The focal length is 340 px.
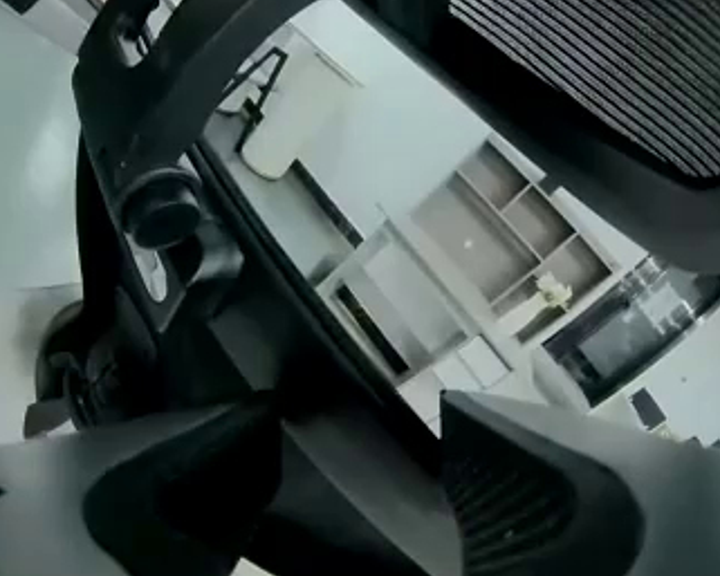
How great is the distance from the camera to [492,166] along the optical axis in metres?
1.534

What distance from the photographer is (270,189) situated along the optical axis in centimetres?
182.8

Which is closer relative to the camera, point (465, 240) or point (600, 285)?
point (600, 285)

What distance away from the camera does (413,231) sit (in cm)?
155.8

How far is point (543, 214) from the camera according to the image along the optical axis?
1455 millimetres

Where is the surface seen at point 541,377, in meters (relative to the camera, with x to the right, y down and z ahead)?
(2.217, 1.153, 3.925)

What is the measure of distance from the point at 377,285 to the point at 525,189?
0.909 metres

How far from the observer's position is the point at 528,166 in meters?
1.435

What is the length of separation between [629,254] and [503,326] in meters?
0.713

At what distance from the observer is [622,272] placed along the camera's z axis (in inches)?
53.66

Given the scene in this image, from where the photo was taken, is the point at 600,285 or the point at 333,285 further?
the point at 333,285

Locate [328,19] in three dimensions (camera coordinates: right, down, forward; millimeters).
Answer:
(-207, -1764, 1802)

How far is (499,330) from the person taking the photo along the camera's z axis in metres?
1.488

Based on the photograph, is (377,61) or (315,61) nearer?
(315,61)

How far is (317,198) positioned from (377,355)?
1040 millimetres

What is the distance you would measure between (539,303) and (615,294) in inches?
132.09

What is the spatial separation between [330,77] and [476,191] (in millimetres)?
946

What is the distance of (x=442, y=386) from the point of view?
4.908 ft

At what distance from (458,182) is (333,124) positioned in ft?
2.841

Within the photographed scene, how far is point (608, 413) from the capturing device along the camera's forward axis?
12.536 feet

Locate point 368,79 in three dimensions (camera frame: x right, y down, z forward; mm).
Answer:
(57, -1226, 1761)
